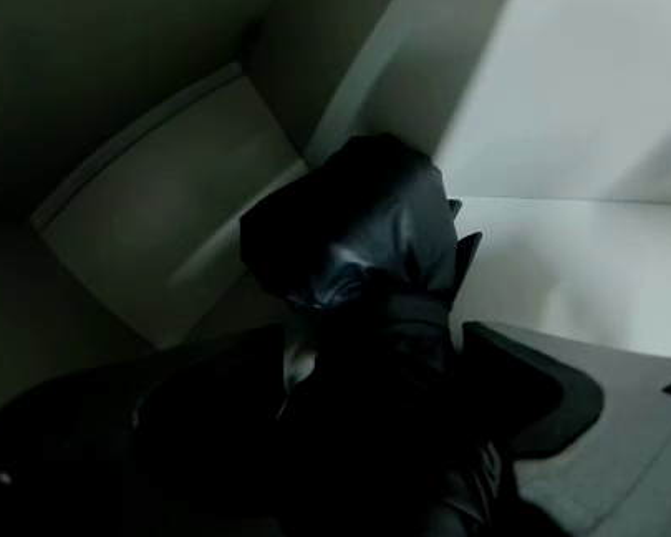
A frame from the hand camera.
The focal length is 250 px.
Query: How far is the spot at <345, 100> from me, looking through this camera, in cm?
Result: 17.4 centimeters
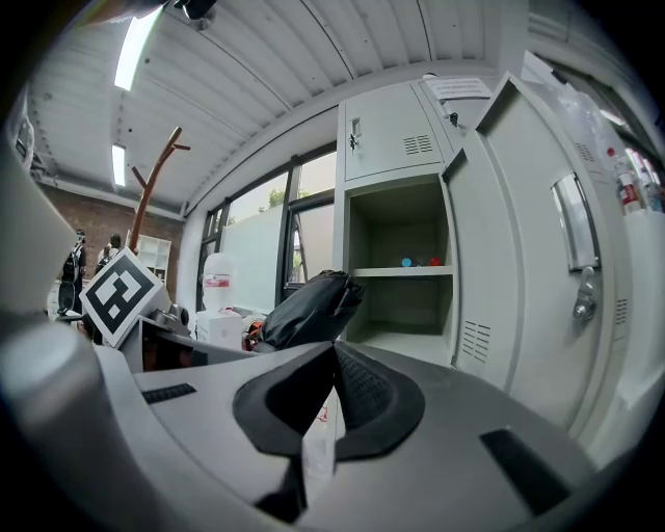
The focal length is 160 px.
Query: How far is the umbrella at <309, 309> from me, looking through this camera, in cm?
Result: 15.3 centimeters
